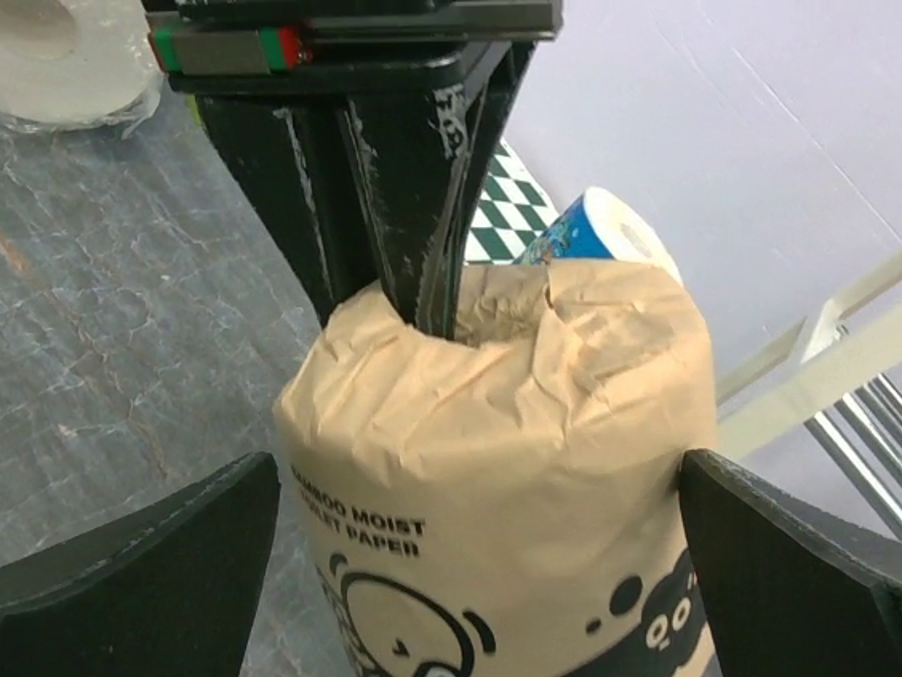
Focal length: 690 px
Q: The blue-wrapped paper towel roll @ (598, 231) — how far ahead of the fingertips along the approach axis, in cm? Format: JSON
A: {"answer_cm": 32.3}
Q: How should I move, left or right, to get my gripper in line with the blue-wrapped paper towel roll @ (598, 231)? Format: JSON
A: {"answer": "right"}
